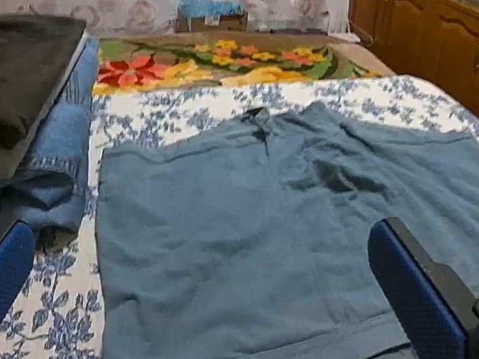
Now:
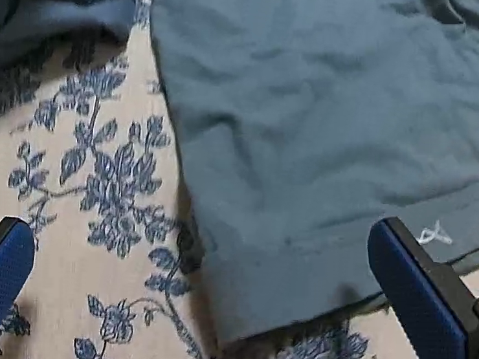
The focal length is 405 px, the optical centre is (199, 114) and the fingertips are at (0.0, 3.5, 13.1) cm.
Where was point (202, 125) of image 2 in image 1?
[119, 300]
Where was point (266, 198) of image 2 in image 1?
[153, 349]
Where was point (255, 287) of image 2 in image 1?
out of view
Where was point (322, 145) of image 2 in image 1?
[200, 314]
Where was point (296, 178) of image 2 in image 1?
[176, 336]
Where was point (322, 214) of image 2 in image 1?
out of view
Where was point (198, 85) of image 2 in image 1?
[122, 269]
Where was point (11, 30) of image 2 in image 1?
out of view
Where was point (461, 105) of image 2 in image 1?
[327, 270]
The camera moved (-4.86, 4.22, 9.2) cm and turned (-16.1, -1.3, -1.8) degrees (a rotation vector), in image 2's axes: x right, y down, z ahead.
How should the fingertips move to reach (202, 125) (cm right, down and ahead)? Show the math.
Same point in image 1: (119, 300)
Lens distortion: too large to triangulate
Depth ≈ 16.9 cm
Right of the camera = (x - centre x) × depth / focal length = (202 - 199) × 16.9 / 405 = 0.1 cm
Down from the camera = (y - centre y) × depth / focal length = (125 - 114) × 16.9 / 405 = 0.5 cm
From the fingertips = (right, down, depth) - fingertips = (0.1, 0.5, 16.9) - (0.0, 3.5, 13.1) = (0.1, -3.0, 3.8) cm
Between the fingers? no
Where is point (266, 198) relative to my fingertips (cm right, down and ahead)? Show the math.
Same point in image 1: (153, 349)
Lens distortion: too large to triangulate
Depth ≈ 14.3 cm
Right of the camera = (x - centre x) × depth / focal length = (266 - 199) × 14.3 / 405 = 2.4 cm
Down from the camera = (y - centre y) × depth / focal length = (198 - 114) × 14.3 / 405 = 3.0 cm
From the fingertips = (right, down, depth) - fingertips = (2.4, 3.0, 14.3) - (0.0, 3.5, 13.1) = (2.4, -0.5, 1.2) cm
Between the fingers? maybe
